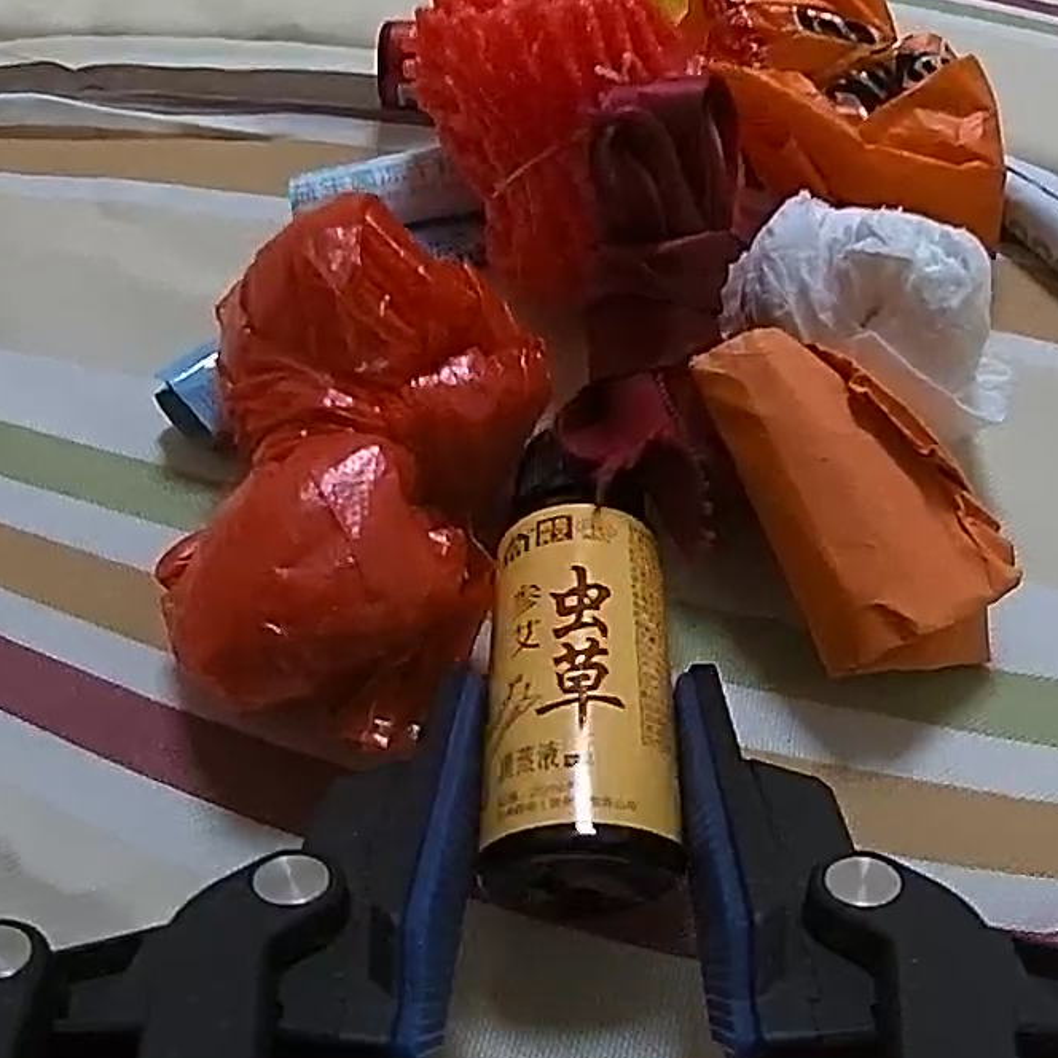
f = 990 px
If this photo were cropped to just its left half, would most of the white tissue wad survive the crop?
no
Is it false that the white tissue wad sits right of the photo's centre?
no
